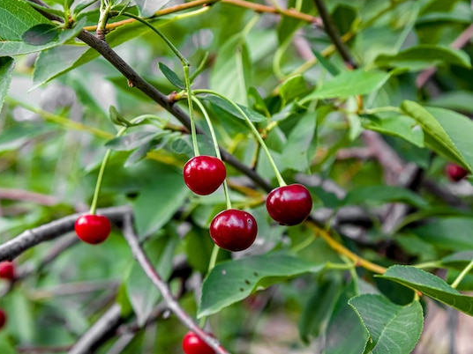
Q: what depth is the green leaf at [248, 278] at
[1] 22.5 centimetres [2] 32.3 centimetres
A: 2
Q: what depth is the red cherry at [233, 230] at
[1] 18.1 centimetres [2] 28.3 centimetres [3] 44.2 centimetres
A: 2
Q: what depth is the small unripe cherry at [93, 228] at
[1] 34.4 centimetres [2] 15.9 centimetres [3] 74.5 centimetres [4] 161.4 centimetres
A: 1
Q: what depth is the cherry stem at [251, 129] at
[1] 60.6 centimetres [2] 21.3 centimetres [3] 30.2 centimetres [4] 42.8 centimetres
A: 3
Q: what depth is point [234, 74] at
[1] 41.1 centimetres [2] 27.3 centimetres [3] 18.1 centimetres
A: 1
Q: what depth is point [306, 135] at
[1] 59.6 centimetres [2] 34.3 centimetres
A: 2
